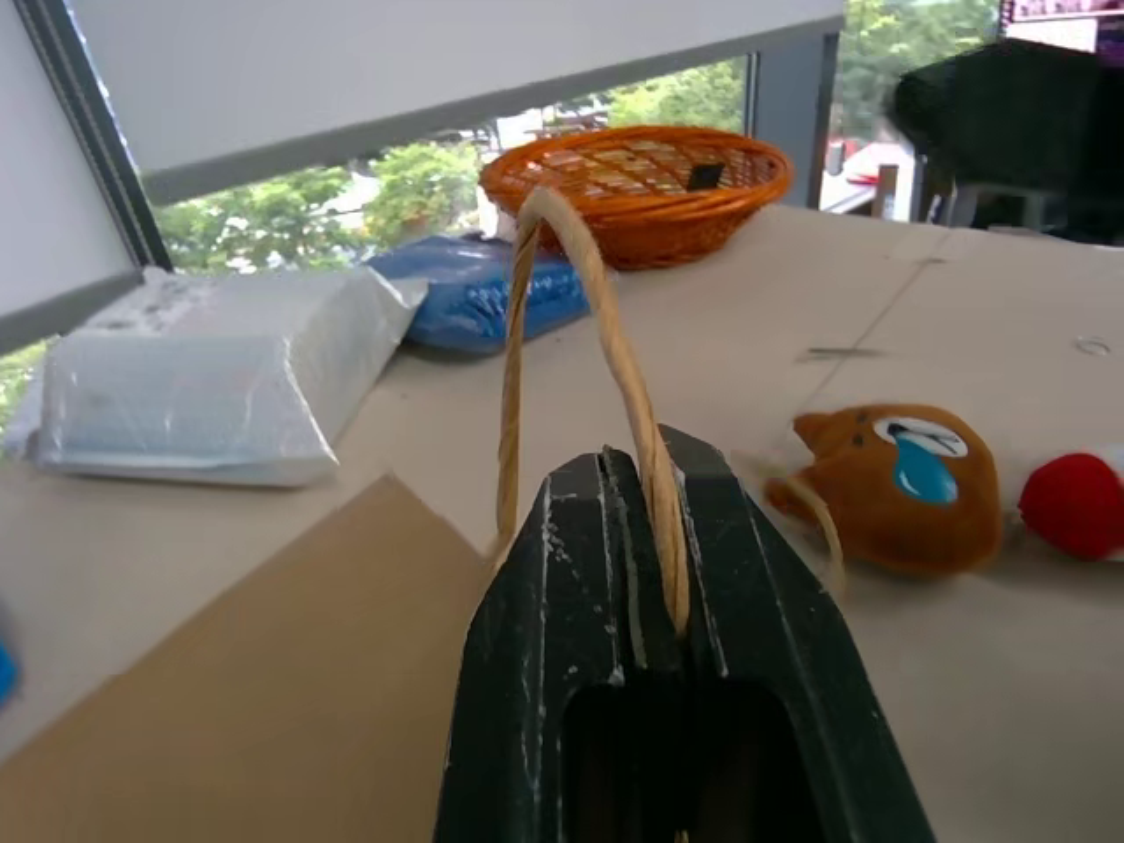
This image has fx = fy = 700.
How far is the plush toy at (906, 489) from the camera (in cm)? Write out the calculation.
Physical size ~ 7.1 cm
Edge pixels: (822, 496), (996, 482)
Size in pixels = sqrt((996 - 822)**2 + (496 - 482)**2) = 175 px
Distance = focal length * physical size / size in pixels = 700 * 7.1 / 175 = 28.4 cm
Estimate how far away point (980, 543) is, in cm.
27.6
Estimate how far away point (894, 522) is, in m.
0.28
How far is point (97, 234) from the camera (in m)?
0.57
